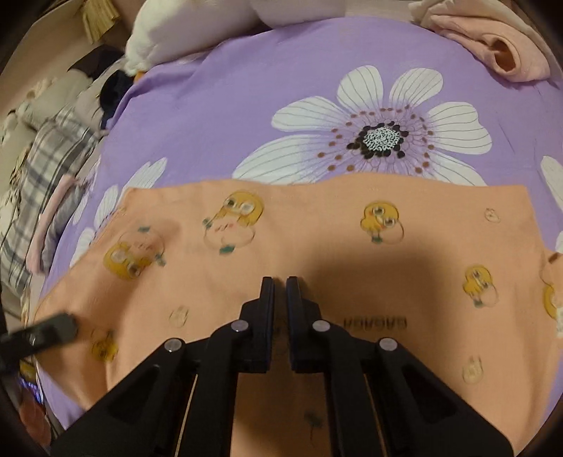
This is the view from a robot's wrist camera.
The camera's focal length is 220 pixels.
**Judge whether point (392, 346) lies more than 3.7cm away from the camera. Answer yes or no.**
yes

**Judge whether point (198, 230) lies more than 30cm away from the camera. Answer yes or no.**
no

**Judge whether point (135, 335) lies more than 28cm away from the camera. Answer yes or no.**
no

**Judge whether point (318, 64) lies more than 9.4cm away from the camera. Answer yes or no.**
yes

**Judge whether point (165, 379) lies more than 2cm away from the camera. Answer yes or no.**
yes

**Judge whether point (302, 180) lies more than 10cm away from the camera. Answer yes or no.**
yes

